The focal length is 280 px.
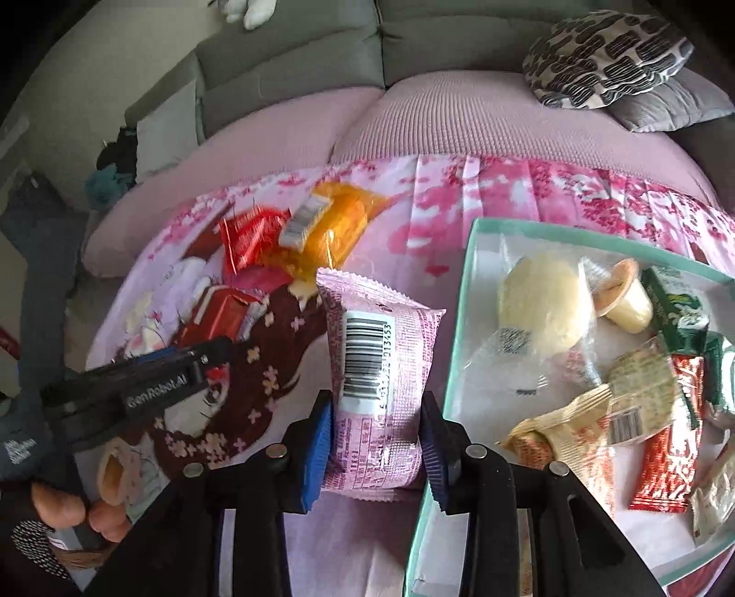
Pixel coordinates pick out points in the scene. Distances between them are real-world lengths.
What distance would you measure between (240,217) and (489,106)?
400 millimetres

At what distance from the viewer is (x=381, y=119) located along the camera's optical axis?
38.7cm

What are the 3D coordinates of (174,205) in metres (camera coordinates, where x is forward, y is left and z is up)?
(0.504, 0.467, 0.280)

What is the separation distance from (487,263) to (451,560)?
0.19m

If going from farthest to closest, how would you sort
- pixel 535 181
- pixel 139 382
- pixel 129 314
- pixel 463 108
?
1. pixel 463 108
2. pixel 129 314
3. pixel 535 181
4. pixel 139 382

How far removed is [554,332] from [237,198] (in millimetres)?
404

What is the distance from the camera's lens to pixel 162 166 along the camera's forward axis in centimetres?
80.1

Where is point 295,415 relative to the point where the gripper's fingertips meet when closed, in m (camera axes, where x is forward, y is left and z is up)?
(0.043, 0.051, -0.023)

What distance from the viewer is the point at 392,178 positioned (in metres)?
0.27

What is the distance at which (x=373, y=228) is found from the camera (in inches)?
9.37

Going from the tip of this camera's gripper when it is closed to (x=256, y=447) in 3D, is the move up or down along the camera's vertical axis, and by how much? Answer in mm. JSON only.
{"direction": "down", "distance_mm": 46}

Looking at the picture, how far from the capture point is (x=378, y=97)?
60.7 cm

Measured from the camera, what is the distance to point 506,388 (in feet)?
0.47

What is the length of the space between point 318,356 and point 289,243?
0.285 ft

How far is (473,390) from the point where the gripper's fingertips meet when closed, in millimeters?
60

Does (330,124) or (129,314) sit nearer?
(129,314)

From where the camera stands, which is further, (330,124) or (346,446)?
(330,124)

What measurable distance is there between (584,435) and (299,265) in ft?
0.68

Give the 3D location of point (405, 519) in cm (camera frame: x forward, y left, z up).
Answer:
(12.6, -1.8, -10.5)

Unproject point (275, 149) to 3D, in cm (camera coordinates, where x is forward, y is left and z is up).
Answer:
(45.2, 18.9, 33.9)

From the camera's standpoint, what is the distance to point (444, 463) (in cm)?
7.5

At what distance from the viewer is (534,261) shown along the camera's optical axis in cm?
13.2

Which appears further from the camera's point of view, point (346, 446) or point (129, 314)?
point (129, 314)

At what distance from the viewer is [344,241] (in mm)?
211

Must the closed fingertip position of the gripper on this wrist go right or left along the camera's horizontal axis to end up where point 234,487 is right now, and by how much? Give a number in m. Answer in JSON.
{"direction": "left", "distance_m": 0.041}

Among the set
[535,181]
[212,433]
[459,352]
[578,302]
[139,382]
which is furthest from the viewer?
[535,181]
